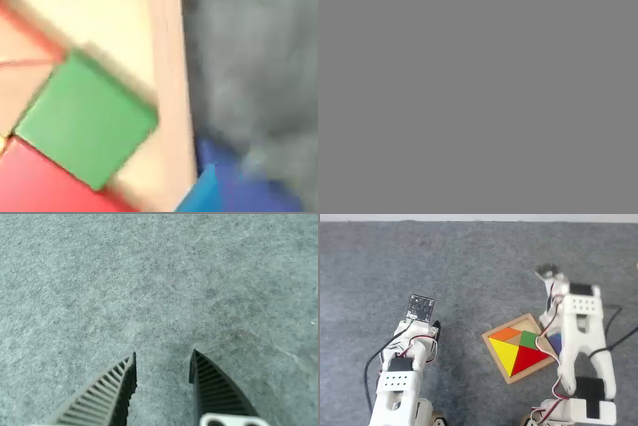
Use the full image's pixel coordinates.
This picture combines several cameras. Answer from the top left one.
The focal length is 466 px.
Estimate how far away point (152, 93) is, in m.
0.17
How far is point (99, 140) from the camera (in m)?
0.17
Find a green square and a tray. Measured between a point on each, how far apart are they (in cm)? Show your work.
Green square: pixel (85, 120), depth ~ 16.9 cm
Tray: pixel (168, 40), depth ~ 16.0 cm
Difference across the image ~ 4.0 cm
Depth difference = 16.9 - 16.0 = 0.9 cm
Distance = sqrt(difference across the image**2 + depth difference**2) = sqrt(4.0**2 + 0.9**2) = 4.1 cm
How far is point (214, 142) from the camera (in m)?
0.18
